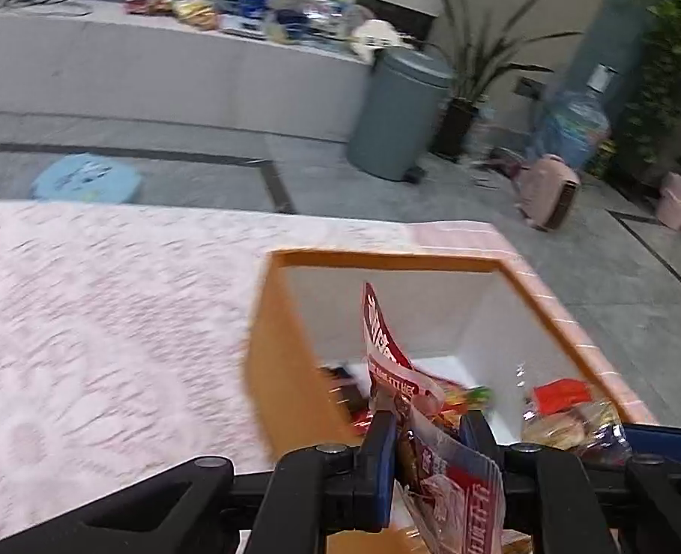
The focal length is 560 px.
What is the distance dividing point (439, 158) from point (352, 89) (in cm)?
48.7

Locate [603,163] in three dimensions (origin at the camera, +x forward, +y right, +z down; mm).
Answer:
(2550, 1293, -579)

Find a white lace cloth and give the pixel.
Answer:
[21,331]

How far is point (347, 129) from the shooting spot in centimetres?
183.7

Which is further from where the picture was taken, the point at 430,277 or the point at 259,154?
the point at 259,154

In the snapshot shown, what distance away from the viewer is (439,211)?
5.606 ft

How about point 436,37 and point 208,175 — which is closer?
point 208,175

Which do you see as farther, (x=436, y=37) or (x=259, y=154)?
(x=436, y=37)

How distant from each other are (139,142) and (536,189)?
1289mm

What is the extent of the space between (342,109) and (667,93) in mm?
1621

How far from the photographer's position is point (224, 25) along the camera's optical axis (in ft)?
5.158

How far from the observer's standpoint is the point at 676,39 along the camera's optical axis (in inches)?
82.09

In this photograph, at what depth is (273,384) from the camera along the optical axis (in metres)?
0.368

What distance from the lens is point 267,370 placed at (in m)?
0.380

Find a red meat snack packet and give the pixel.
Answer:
(392, 361)

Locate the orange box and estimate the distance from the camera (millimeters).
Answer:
[283,361], 349 millimeters

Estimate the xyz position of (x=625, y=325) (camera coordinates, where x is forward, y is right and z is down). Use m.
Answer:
(1.526, 0.848, 0.145)

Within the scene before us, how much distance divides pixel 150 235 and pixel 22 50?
121.1 cm

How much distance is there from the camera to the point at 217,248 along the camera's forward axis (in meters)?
0.548

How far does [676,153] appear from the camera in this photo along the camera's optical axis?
238.7 centimetres
